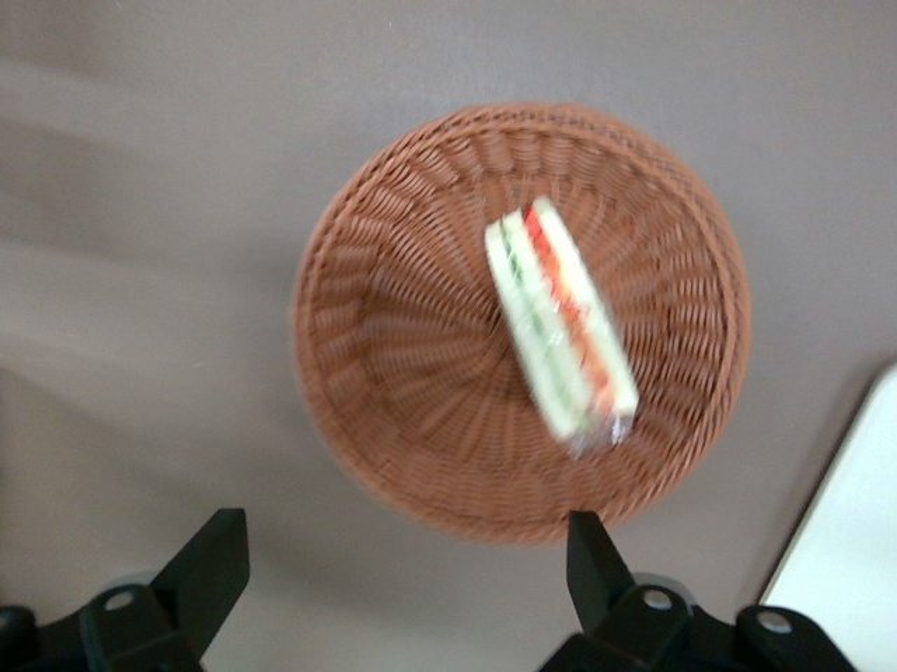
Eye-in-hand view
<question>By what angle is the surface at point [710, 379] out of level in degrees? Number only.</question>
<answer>67</answer>
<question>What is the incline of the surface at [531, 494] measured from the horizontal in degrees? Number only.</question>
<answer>51</answer>
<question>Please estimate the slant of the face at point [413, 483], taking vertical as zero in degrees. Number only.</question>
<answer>37</answer>
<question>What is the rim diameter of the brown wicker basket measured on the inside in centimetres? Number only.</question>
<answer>27.5</answer>
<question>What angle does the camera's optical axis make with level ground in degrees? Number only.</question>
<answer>75</answer>
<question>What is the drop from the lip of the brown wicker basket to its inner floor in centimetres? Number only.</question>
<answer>4.6</answer>
